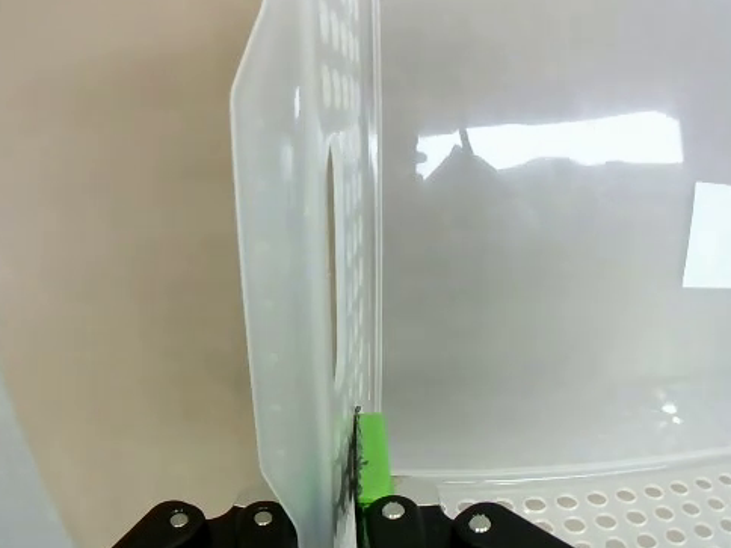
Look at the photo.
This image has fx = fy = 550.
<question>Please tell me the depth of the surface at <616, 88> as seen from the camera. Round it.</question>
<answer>It's 16cm away.</answer>
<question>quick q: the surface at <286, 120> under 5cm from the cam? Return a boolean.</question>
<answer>False</answer>
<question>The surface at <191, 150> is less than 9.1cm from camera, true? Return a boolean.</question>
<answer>False</answer>
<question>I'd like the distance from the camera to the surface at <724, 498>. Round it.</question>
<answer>About 17cm.</answer>
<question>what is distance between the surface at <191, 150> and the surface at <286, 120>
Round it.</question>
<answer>They're about 8cm apart.</answer>
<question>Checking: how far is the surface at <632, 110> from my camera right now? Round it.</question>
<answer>Roughly 16cm from the viewpoint.</answer>
